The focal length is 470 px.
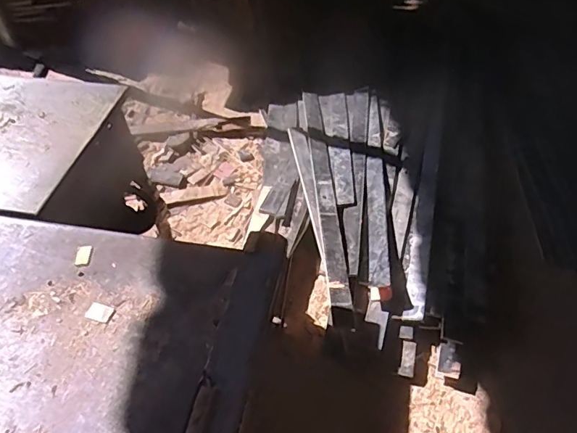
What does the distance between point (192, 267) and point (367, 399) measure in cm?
80.5

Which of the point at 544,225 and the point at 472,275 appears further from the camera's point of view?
the point at 544,225

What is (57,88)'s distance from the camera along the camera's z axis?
1.18 metres

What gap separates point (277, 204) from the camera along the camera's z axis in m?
1.72

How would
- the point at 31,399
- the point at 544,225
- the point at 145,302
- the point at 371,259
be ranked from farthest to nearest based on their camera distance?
the point at 544,225 > the point at 371,259 > the point at 145,302 > the point at 31,399

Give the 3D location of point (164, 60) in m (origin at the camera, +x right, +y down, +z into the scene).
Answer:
(-0.629, -0.800, 2.478)

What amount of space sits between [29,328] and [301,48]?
7.144ft

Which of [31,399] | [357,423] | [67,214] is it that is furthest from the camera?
[357,423]

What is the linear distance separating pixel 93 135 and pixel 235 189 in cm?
93.2

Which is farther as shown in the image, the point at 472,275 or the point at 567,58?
the point at 567,58

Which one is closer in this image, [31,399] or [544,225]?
[31,399]

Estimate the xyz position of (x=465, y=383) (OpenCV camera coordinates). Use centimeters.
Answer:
(52.2, 49.2, 135.3)

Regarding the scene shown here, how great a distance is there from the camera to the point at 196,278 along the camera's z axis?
768mm

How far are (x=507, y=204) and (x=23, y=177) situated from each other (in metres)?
1.62

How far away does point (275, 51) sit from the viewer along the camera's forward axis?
2535 millimetres

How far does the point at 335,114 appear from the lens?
6.703 feet

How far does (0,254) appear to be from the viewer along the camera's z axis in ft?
2.75

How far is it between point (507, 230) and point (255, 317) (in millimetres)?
1451

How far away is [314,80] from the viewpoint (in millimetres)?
2531

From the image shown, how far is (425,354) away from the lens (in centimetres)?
139.0

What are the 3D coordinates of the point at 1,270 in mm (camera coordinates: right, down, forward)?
(-474, 90, 816)

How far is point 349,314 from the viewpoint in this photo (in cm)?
141.3

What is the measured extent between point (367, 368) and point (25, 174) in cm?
99.8
